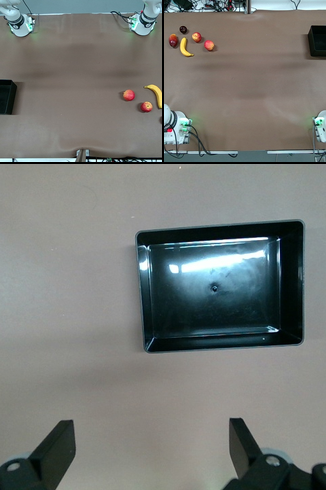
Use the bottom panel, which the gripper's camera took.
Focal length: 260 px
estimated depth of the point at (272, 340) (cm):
57
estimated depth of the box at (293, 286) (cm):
55
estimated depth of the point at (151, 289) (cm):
62
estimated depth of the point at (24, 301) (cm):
65
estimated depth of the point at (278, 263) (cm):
59
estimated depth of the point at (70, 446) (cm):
14
